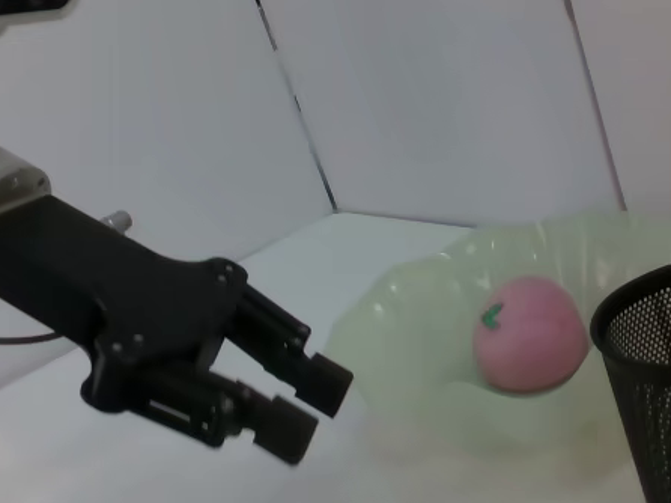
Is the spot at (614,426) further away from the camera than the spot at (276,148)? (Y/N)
N
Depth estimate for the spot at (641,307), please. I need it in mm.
It's 354 mm away.
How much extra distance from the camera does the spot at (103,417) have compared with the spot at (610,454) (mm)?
Estimated 249 mm.
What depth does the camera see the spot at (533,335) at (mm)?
The camera is 490 mm from the spot at (533,335).
